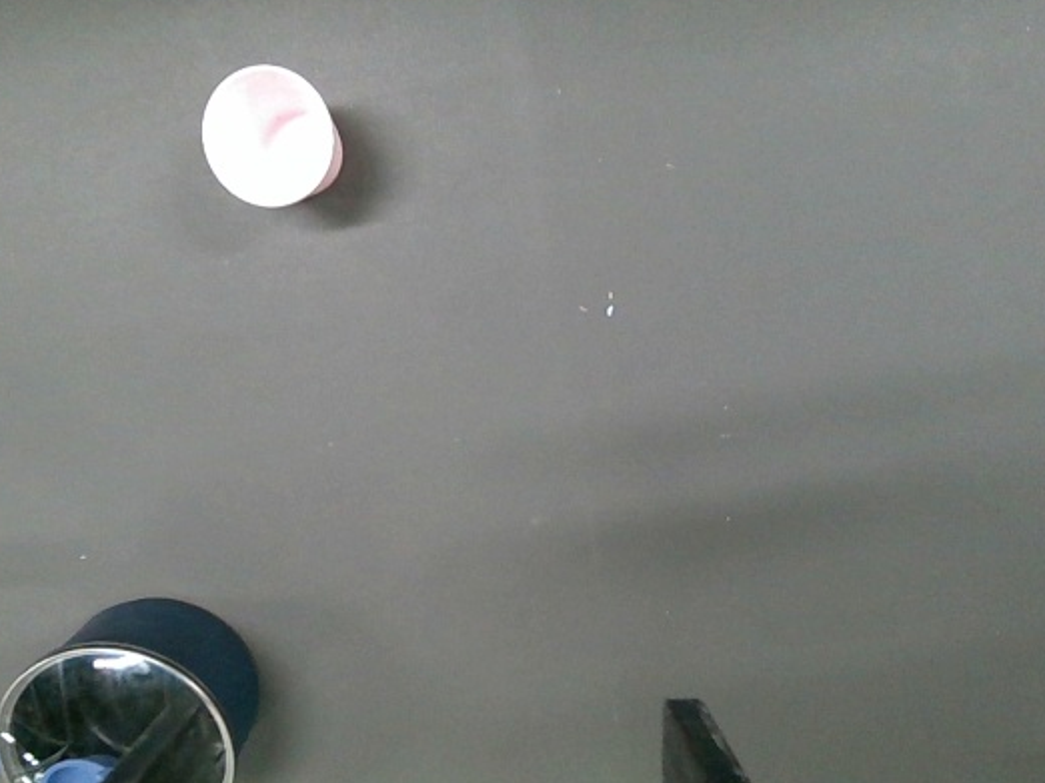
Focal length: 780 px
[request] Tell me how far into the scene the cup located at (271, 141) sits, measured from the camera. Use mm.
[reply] approx. 468 mm
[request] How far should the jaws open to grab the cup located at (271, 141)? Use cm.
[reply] approx. 7 cm
